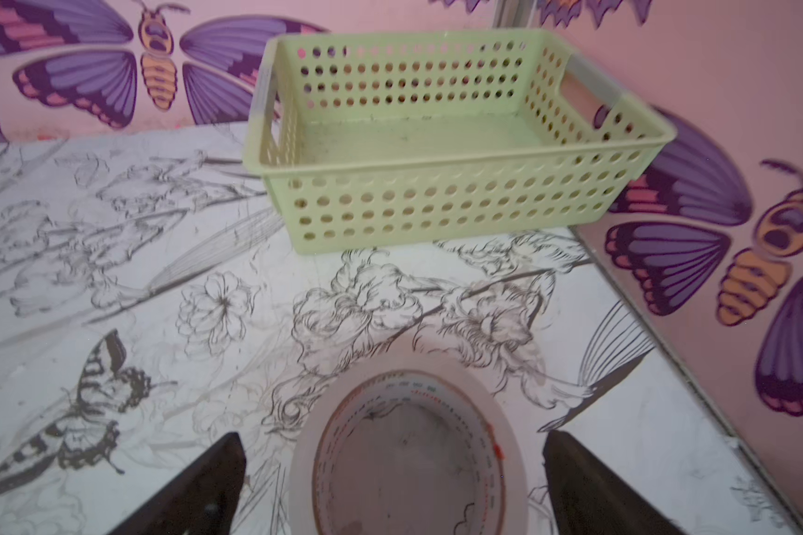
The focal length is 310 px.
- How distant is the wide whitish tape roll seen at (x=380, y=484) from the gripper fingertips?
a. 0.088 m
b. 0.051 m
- a. 0.088 m
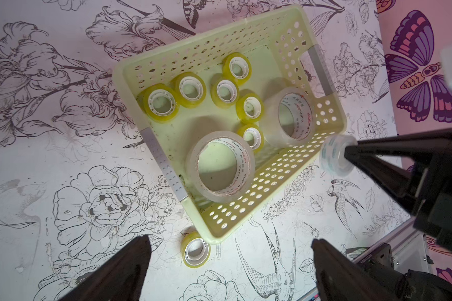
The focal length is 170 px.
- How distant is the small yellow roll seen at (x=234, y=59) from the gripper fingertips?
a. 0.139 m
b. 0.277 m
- b. 0.277 m
